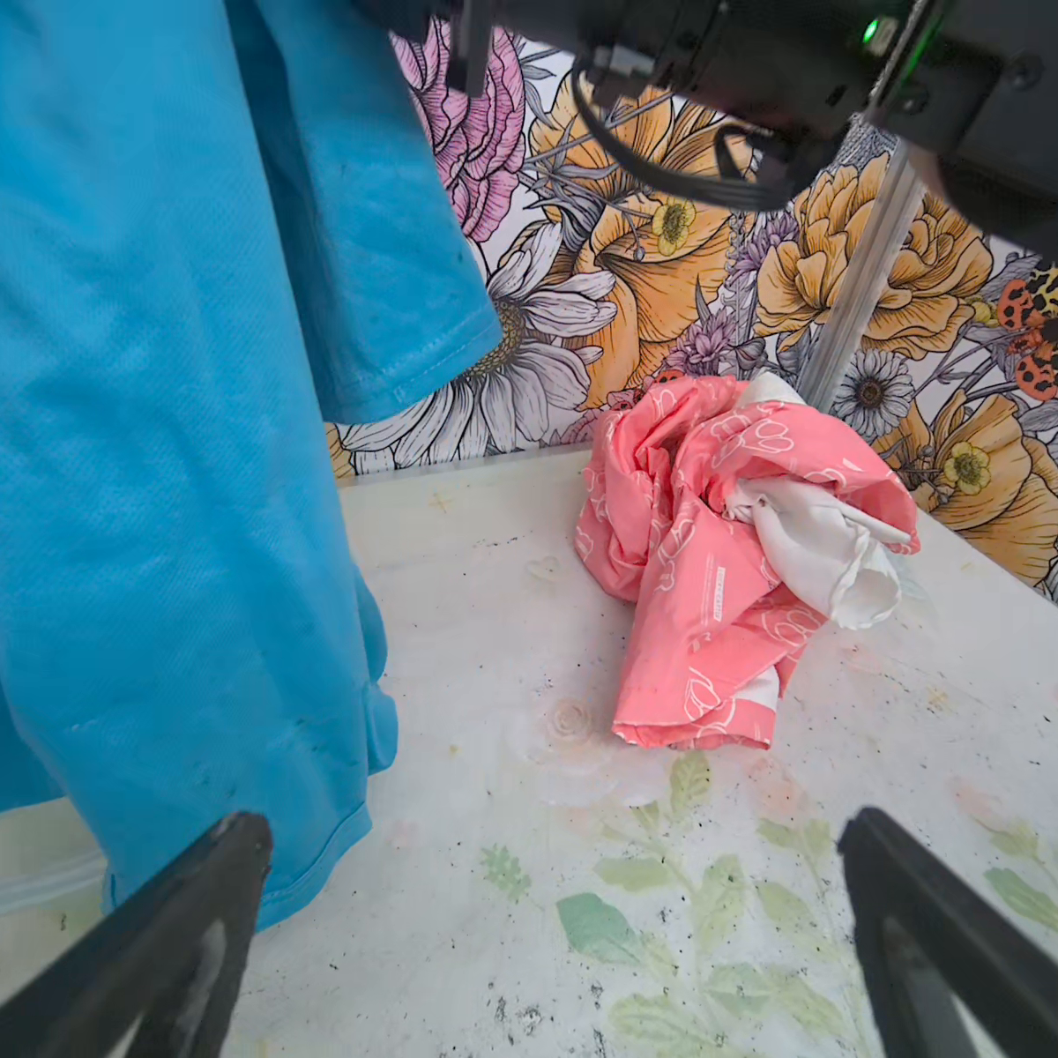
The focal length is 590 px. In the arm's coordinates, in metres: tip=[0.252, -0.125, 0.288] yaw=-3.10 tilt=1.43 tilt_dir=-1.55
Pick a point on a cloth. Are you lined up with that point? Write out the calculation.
Cloth: at (95, 458)
Spot straight below the gripper: below the image
Error right in the image ≈ -0.125 m
Error up in the image ≈ 0.096 m
Image right, in the arm's axes = (cos(yaw), sin(yaw)) = (cos(-3.10), sin(-3.10)) = (-0.999, -0.042)
Image up, in the arm's axes = (-sin(yaw), cos(yaw)) = (0.042, -0.999)
Move = error right × image right + error up × image up = -0.125 × (-0.999, -0.042) + 0.096 × (0.042, -0.999) = (0.129, -0.091) m
New position = tip + move = (0.252, -0.125) + (0.129, -0.091) = (0.381, -0.216) m
Distance to move = √(0.129² + (-0.091)²) = 0.158 m
Lined up (within 0.02 m)? 0.158 ≥ 0.02, so no
